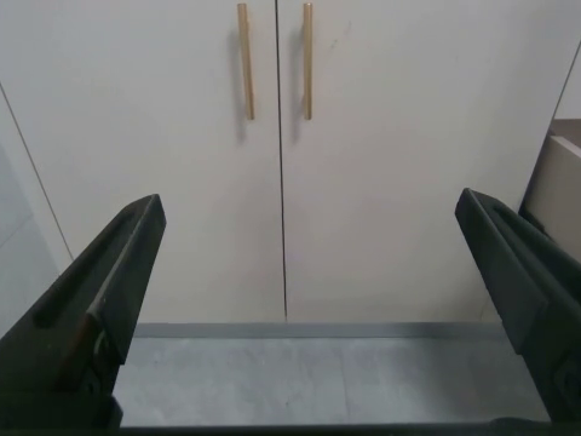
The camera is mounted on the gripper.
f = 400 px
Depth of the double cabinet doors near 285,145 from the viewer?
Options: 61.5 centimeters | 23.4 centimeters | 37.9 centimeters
61.5 centimeters
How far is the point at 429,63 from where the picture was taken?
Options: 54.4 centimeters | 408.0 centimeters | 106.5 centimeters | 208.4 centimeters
54.4 centimeters
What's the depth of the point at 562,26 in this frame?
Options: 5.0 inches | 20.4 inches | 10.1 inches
20.4 inches
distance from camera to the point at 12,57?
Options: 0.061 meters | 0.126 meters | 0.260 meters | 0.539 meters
0.539 meters
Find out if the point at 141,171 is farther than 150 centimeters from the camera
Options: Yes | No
No
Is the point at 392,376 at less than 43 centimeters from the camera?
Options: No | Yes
No
